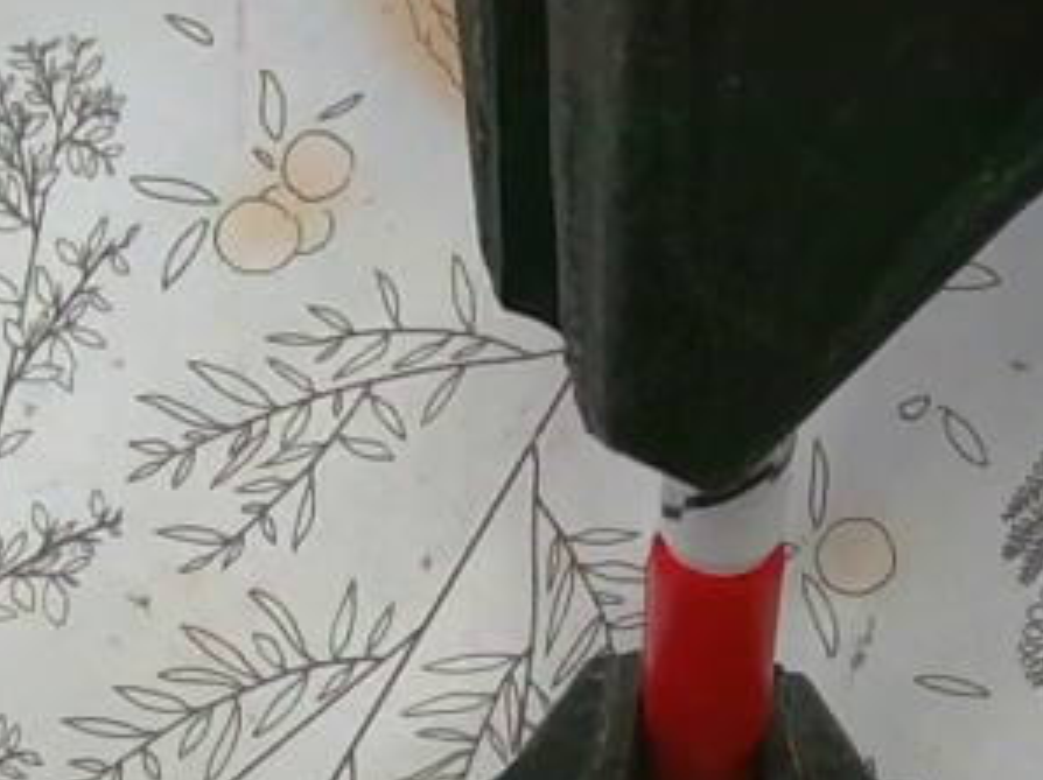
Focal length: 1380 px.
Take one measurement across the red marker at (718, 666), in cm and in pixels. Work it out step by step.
True size ~ 1.1 cm
Endpoints: (646, 662), (772, 669)
Size in the image = sqrt((772 - 646)**2 + (669 - 662)**2) = 126 px
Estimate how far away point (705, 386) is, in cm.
8.2
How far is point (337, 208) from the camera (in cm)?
15.6
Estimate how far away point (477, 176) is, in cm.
8.9
